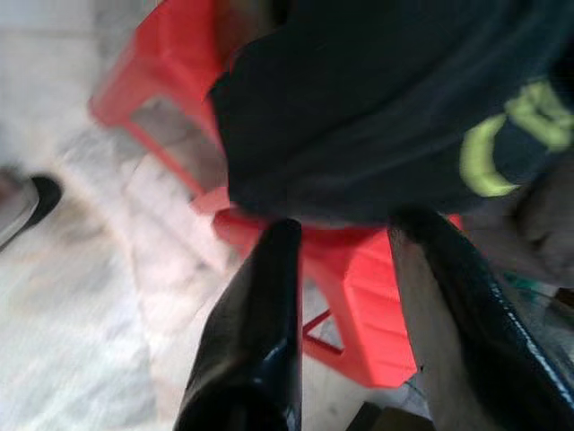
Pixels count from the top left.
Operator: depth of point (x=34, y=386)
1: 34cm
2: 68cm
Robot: 2
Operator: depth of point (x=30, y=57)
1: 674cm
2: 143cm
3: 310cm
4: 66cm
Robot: 4
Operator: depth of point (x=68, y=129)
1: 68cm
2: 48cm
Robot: 1
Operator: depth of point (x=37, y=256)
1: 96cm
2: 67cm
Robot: 2
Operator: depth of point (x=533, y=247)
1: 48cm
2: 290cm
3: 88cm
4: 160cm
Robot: 3
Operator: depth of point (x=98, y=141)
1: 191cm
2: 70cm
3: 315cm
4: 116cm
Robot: 2
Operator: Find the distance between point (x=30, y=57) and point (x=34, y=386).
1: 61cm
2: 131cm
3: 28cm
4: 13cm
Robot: 1
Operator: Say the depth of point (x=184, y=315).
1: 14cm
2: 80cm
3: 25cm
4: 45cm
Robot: 2
